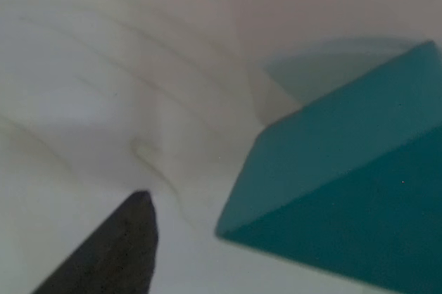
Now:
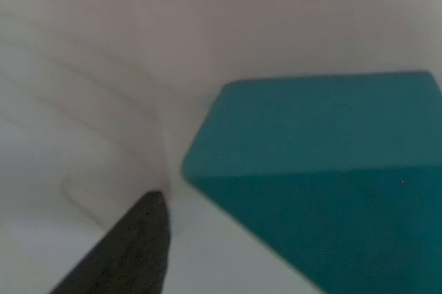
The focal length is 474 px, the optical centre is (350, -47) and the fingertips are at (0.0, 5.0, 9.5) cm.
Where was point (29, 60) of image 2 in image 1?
[103, 26]
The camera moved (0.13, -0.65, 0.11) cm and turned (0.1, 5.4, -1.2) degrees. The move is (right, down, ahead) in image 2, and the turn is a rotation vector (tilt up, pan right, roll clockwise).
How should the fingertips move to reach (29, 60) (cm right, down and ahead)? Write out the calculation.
In image 1: (103, 26)
Lens distortion: small
Without the rotation = (103, 26) rotated by (-0.1, -5.4, 1.2) degrees = (41, 25)
Shift in y = 25 - 60 = -35 px
Pixels from centre = 25 - (-47) = 72 px
Depth = (focal length * move down - pixels from centre * move ahead) / shift = (474 * (-0.65) - 72 * 0.11) / (-35) = (-308.1 - 7.92) / (-35) = -316.02 / (-35) = 9.0 cm
Right of the camera = (x - centre x) * depth / focal length = (29 - 350) * 9.0 / 474 = -6.1 cm
Down from the camera = (y - centre y) * depth / focal length = (60 - (-47)) * 9.0 / 474 = 2.0 cm
From the fingertips = (right, down, depth) - fingertips = (-6.1, 2.0, 9.0) - (0.0, 5.0, 9.5) = (-6.1, -3.0, -0.5) cm
Would the fingertips close on that exact spot? no
